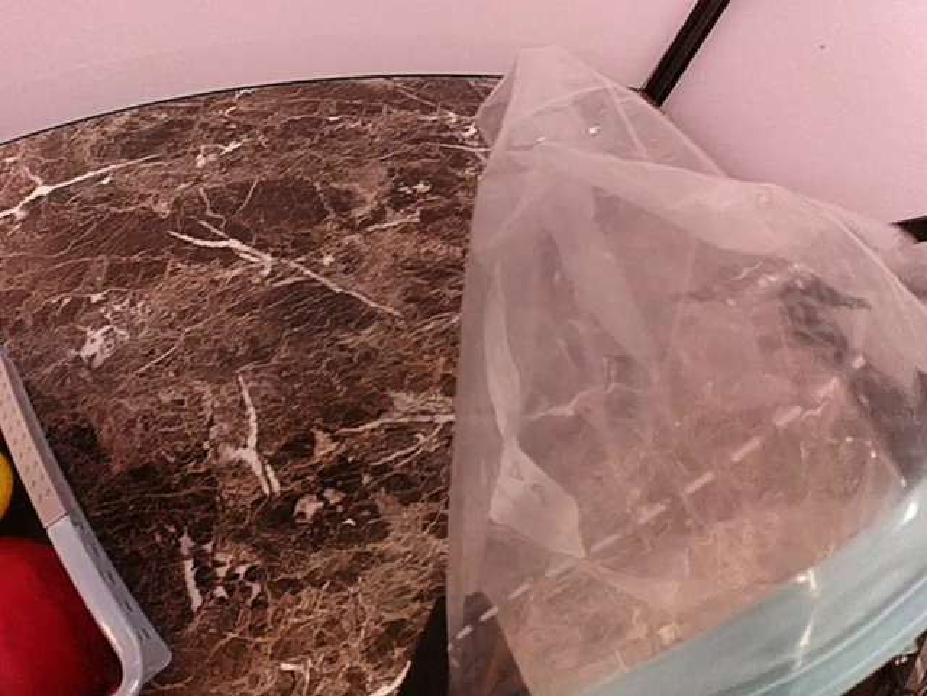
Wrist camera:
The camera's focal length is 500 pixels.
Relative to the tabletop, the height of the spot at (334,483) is 0.00 m.
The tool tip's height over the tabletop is 0.15 m.
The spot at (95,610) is 0.08 m above the tabletop.
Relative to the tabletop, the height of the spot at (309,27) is 0.05 m.
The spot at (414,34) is 0.04 m above the tabletop.
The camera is 0.26 m above the tabletop.
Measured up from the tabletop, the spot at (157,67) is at 0.02 m.
